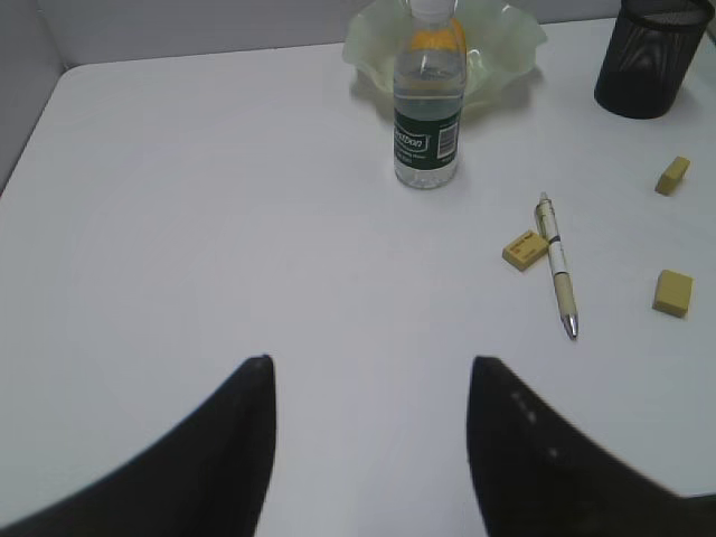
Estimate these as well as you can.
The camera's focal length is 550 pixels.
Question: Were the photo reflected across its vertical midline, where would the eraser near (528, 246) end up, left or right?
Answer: left

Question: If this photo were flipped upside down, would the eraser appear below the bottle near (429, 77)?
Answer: no

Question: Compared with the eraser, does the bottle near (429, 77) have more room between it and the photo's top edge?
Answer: no

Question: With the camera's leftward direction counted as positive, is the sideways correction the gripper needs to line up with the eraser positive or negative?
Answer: negative

